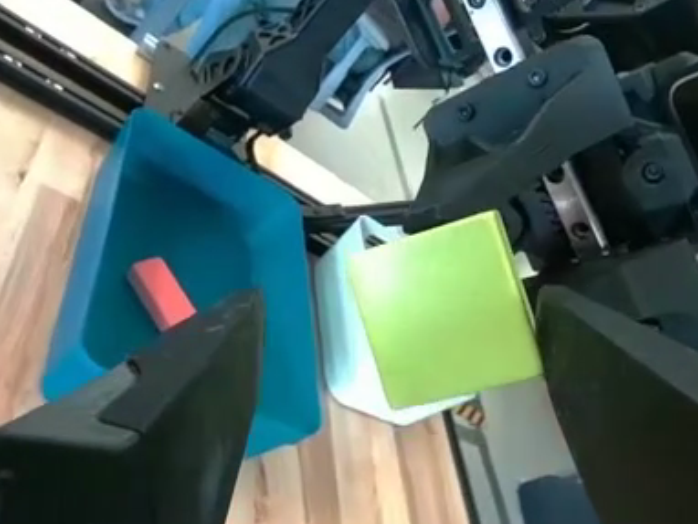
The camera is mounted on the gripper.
Is the gripper's aim within 2 cm of the green block at (437, 289)?
=> Yes.
With fingertips that can travel 100 cm in a straight line, would the gripper manage to reach the orange block at (150, 274)?
=> Yes.
So to get the green block at (437, 289) to the orange block at (150, 274), are we moving it closer to the camera or farther from the camera?
=> farther
